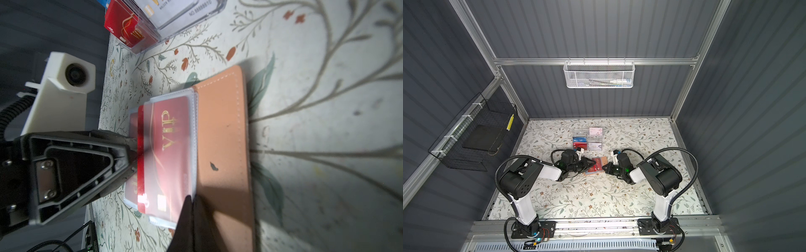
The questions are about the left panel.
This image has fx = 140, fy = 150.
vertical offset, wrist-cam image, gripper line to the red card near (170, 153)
Up: 0.8in.

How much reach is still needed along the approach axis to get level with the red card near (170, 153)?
~1.0in.

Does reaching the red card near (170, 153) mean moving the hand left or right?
Left.

